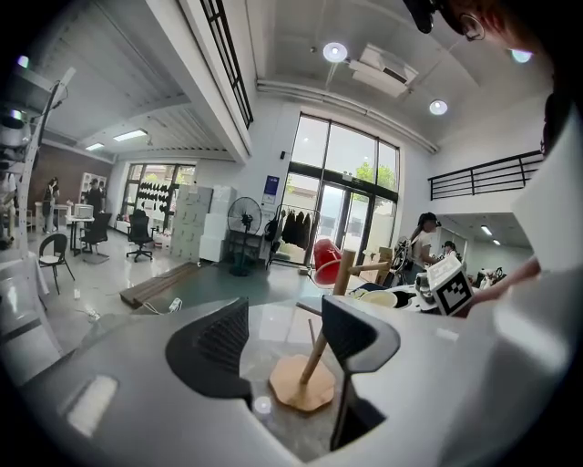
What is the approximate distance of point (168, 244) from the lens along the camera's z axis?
2.95 m

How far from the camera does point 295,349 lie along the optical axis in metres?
0.33

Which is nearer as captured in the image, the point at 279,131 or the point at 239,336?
the point at 239,336

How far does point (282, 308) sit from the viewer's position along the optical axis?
0.55m

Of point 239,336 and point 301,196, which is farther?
point 301,196

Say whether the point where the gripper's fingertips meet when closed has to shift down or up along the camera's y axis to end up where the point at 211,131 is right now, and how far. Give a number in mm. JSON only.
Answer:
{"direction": "up", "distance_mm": 2036}

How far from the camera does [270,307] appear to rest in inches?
21.01

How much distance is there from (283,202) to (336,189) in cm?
154.1

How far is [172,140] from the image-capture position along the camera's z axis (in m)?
2.39

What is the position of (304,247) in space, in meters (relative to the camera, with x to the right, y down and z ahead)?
(0.405, 0.389, 3.016)

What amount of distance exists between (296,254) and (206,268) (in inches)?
88.55

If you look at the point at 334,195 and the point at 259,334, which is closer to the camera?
the point at 259,334

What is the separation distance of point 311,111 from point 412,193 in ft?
13.10

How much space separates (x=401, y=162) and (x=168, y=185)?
735.5cm

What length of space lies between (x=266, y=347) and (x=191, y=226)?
3.16m

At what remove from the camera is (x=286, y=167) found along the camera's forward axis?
322.5 cm

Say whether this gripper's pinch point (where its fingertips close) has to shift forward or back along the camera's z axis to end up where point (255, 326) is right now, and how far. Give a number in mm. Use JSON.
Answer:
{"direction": "forward", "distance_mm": 298}

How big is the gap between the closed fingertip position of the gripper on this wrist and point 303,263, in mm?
3714

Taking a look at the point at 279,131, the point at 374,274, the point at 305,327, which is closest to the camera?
the point at 305,327

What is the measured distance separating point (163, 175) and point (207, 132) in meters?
2.39

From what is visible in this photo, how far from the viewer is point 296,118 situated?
10.453 feet

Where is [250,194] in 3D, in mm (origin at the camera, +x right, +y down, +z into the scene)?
(-851, -851, 3180)

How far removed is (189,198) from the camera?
2670 millimetres

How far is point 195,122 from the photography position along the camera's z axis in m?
1.87

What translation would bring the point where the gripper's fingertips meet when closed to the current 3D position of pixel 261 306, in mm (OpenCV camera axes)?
(-113, 270, 426)

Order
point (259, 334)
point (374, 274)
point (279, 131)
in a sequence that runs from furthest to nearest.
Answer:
1. point (279, 131)
2. point (374, 274)
3. point (259, 334)

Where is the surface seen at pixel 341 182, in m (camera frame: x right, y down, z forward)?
(1.518, -1.315, 3.549)
